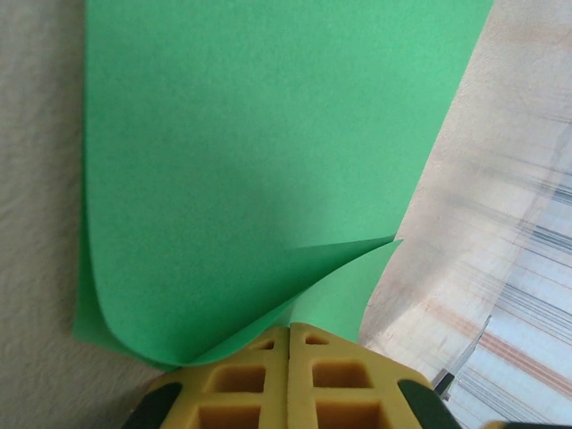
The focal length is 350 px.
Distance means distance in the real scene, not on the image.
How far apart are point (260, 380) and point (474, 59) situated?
0.368ft

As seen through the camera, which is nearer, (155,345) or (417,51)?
(155,345)

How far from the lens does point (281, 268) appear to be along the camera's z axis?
81 mm

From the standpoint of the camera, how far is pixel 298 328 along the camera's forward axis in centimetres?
8.6

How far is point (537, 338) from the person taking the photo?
1.960ft

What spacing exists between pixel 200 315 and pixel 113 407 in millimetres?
21

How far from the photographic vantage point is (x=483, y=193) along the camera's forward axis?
0.194m

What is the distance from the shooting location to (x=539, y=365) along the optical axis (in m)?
0.603

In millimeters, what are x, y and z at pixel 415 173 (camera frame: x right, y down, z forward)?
(43, -13, 113)

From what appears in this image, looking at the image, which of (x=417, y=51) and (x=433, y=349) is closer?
(x=417, y=51)

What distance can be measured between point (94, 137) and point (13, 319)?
25 millimetres

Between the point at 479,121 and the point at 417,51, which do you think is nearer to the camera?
the point at 417,51

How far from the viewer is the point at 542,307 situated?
23.05 inches

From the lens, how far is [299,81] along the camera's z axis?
62 mm

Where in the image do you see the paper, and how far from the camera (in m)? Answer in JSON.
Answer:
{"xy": [268, 134], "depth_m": 0.062}

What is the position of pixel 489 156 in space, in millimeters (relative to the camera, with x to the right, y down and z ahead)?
(102, -27, 170)

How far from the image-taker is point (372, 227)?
106mm

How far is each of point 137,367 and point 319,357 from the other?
0.116 ft
